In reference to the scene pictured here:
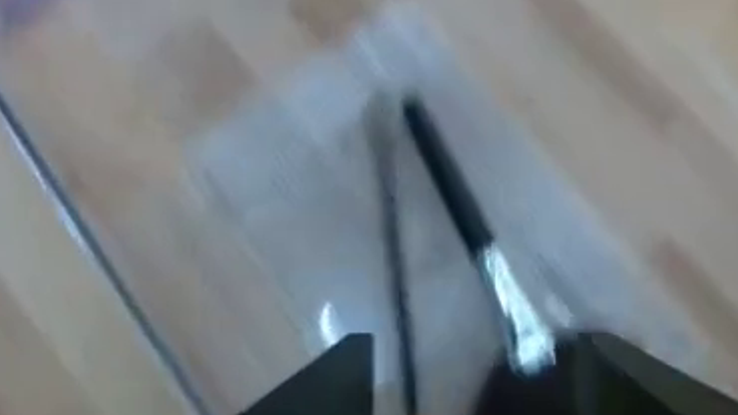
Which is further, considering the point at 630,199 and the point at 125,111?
the point at 125,111

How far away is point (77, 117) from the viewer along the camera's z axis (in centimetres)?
29.6

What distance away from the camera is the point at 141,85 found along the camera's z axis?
0.297 meters

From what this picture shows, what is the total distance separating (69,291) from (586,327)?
0.208m

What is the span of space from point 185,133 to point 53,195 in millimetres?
61

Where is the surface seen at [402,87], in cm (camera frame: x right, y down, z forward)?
(1.4, -5.0, 28.0)

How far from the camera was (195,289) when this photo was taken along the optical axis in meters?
0.271

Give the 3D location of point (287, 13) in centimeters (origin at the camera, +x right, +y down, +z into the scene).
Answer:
(-3.5, -8.4, 29.7)

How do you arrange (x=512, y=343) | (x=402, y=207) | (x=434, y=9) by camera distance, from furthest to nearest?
1. (x=434, y=9)
2. (x=402, y=207)
3. (x=512, y=343)

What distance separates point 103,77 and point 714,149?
26.1 centimetres

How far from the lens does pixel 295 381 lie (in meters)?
0.086

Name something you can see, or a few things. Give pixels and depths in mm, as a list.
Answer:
- dark-handled fan brush [524, 325]: 244 mm
- thinner brush [402, 317]: 257 mm

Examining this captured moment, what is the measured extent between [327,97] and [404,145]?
0.128ft

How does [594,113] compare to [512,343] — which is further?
[594,113]

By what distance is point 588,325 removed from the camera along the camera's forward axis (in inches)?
9.69

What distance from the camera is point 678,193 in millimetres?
258

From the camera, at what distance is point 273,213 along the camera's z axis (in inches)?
10.82

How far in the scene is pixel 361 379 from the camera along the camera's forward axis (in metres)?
0.089
